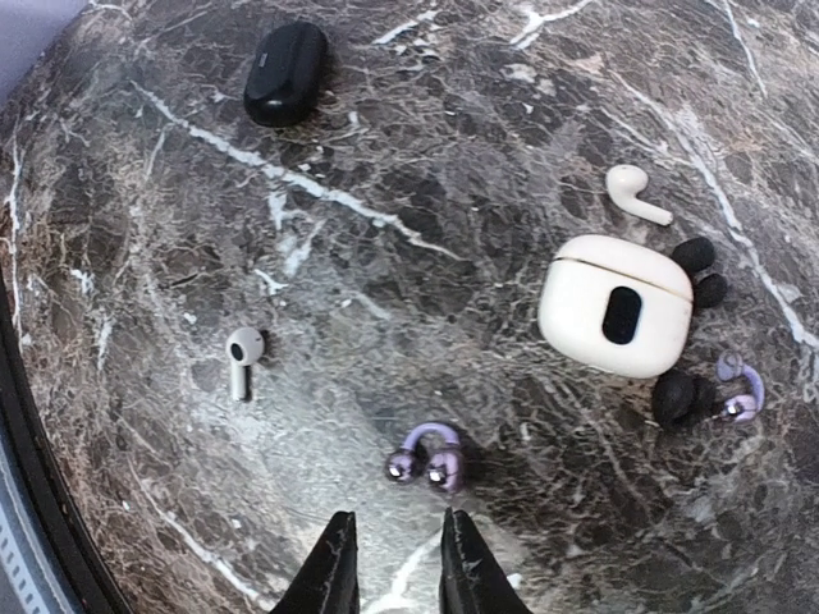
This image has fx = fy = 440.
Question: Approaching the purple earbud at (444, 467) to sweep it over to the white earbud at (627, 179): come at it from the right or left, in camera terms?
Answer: Left.

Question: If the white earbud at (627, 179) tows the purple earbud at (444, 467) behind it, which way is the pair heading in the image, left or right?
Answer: Right.

